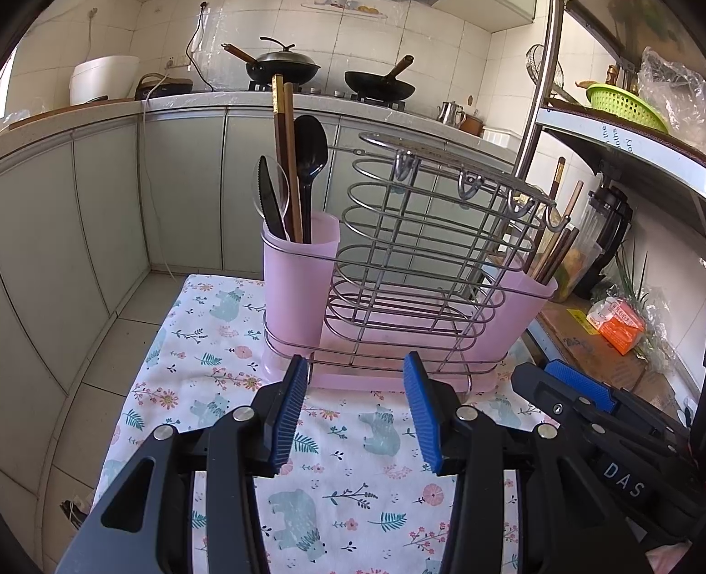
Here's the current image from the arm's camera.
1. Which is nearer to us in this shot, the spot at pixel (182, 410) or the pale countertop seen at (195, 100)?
spot at pixel (182, 410)
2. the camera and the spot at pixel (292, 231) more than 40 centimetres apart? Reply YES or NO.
NO
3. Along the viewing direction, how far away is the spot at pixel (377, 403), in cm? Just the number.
28.0
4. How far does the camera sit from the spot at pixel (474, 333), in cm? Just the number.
26.7
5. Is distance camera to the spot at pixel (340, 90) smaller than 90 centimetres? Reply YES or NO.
NO
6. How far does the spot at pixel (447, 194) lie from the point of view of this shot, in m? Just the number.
1.006
